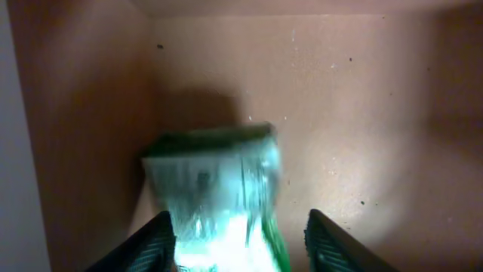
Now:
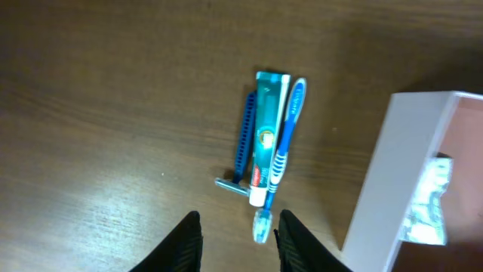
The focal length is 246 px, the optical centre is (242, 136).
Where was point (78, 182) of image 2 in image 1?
out of view
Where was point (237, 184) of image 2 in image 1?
out of view
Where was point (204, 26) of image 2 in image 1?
out of view
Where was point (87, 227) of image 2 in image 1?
out of view
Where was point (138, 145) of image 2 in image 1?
out of view
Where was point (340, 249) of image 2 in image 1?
out of view
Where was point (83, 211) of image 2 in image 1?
out of view
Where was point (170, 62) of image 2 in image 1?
out of view
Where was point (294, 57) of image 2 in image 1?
out of view
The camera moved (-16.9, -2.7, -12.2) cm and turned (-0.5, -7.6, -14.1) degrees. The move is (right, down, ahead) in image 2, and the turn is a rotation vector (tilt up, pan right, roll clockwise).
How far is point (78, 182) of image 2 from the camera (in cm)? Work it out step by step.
In image 1: out of view, so can't triangulate
Estimated depth ≈ 33.6 cm
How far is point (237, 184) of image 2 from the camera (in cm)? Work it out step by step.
In image 1: out of view, so can't triangulate
Estimated depth ≈ 28.7 cm
